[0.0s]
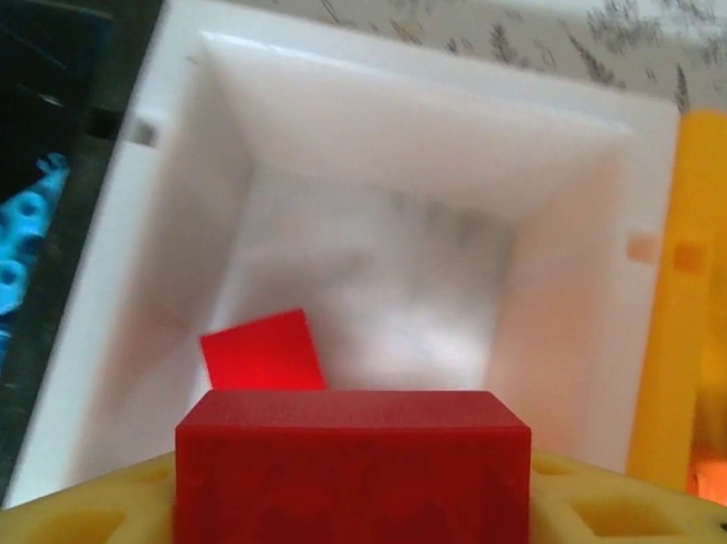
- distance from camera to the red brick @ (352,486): 0.066 m
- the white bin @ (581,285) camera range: 0.132 m
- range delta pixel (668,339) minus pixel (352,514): 0.044 m
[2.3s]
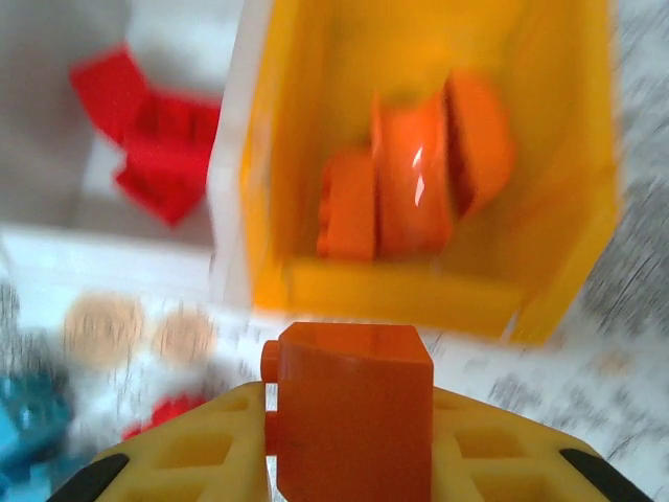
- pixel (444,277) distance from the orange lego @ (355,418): 0.100 m
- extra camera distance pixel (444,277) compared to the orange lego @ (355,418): 0.091 m
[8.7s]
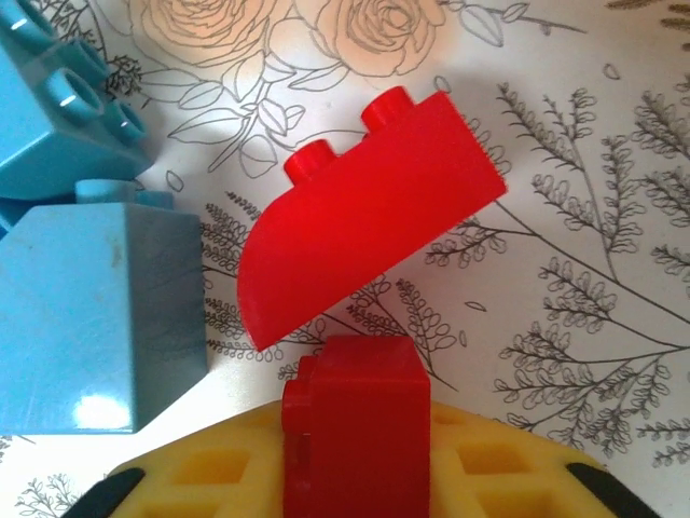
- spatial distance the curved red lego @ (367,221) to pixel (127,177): 0.063 m
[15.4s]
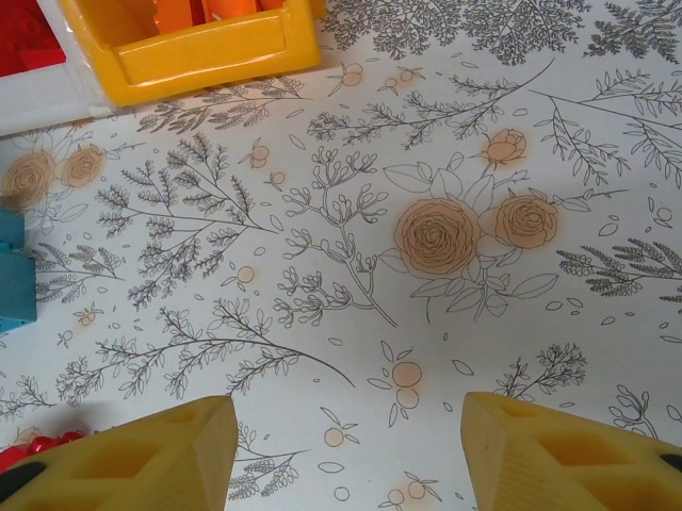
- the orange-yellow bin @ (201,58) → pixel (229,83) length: 0.038 m
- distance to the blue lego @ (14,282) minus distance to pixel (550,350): 0.055 m
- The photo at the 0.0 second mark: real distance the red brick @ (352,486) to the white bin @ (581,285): 0.090 m
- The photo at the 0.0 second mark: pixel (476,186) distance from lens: 0.166 m
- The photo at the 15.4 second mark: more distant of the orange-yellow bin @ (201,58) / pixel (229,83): pixel (229,83)
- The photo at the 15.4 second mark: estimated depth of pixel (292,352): 0.198 m
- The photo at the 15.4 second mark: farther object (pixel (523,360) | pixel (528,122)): pixel (528,122)
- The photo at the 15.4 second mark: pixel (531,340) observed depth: 0.177 m
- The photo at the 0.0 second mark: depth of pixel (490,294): 0.190 m
